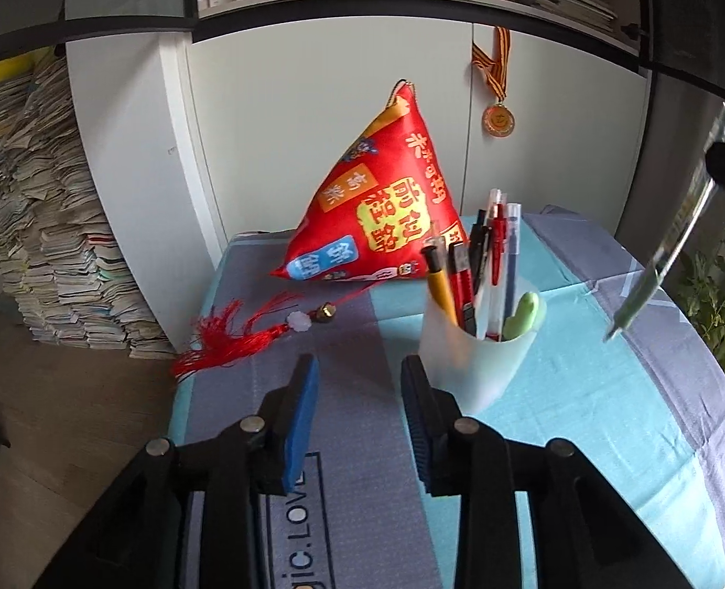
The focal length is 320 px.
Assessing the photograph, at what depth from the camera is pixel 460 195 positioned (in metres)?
0.643

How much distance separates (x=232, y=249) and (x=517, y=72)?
0.603 metres

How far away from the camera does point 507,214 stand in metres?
0.182

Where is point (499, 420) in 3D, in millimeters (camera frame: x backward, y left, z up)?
(-213, -103, -96)

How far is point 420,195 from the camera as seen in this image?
0.264m

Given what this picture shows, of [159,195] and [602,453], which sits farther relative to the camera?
[159,195]

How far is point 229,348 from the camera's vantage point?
0.875 ft

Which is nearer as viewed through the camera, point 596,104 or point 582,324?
point 582,324

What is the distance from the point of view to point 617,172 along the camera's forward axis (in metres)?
0.603

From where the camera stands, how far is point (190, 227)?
1.855 feet

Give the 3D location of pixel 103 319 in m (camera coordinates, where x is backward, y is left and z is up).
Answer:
(-0.815, 0.863, -0.092)

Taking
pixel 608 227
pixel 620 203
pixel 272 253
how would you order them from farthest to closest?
pixel 608 227 → pixel 620 203 → pixel 272 253

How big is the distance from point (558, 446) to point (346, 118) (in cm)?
58.2

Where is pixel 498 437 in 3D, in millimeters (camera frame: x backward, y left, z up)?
(-74, -36, -38)

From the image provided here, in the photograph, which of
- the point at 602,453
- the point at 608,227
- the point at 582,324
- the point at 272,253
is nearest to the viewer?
the point at 602,453

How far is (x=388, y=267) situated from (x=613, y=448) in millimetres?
256

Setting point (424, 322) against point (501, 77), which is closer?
point (424, 322)

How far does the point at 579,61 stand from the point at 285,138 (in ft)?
2.111

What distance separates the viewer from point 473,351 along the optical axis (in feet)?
0.537

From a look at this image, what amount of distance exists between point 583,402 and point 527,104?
577mm

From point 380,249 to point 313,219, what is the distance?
6.1cm

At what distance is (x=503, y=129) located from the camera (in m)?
0.523

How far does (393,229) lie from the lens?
0.263 meters
